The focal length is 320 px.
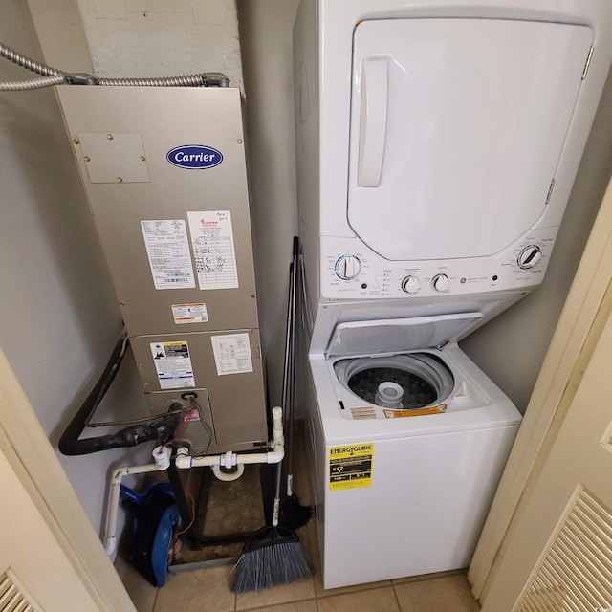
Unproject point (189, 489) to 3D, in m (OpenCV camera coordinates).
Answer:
(-0.63, 1.00, 1.72)

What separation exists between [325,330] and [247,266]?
0.35 meters

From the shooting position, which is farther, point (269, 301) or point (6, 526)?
point (269, 301)

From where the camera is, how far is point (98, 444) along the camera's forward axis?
0.95 metres

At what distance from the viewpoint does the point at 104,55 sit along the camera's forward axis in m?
0.94

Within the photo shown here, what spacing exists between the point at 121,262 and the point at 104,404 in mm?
666

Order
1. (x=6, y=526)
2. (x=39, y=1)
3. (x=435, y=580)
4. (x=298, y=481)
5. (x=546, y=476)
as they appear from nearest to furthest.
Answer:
(x=6, y=526), (x=546, y=476), (x=39, y=1), (x=435, y=580), (x=298, y=481)

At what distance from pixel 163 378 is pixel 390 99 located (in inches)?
43.7

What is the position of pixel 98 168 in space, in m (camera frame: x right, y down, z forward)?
(-0.56, -0.37, 0.85)

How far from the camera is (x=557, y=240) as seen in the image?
3.39 ft

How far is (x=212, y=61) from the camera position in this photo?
101 cm

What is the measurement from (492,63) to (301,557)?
1.77 meters

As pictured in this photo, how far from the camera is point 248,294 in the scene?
1.05 m

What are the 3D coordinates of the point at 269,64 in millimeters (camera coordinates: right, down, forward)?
(-153, -1006, 1314)

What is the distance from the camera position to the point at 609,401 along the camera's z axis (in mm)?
708

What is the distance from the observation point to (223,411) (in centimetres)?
125

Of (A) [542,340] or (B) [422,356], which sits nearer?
(A) [542,340]

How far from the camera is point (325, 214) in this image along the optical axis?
82 centimetres

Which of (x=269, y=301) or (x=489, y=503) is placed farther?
(x=269, y=301)

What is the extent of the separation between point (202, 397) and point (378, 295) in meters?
0.77

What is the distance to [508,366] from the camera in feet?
4.11

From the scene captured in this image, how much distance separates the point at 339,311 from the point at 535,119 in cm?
70

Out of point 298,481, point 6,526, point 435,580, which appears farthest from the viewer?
point 298,481
